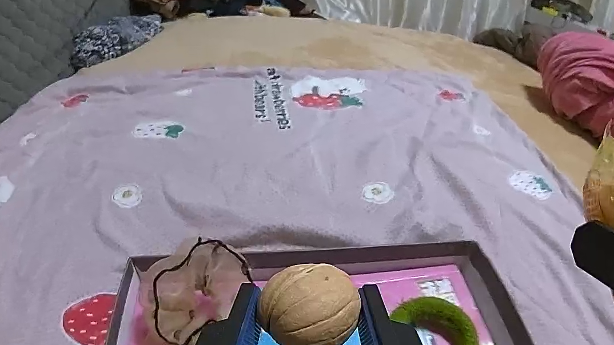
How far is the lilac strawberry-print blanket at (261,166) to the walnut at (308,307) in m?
0.319 meters
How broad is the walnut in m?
0.030 meters
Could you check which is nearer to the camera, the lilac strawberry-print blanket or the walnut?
the walnut
